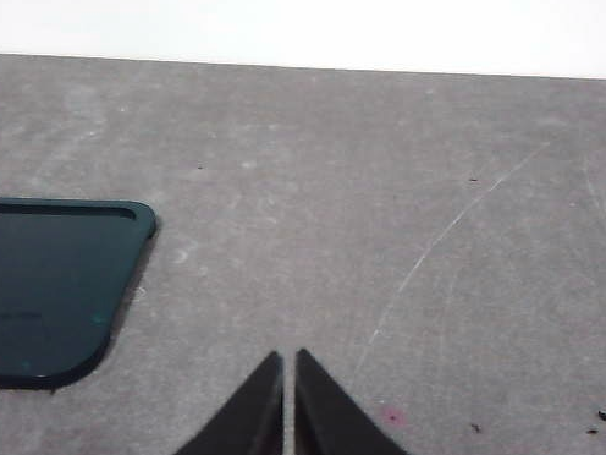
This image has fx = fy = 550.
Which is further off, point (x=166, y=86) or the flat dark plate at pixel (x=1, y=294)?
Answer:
I'd go with point (x=166, y=86).
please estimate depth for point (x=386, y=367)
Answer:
0.278 m from the camera.
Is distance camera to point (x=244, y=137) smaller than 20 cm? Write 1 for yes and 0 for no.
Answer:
0
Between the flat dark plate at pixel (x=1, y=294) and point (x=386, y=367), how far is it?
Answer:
My estimate is 0.214 m.
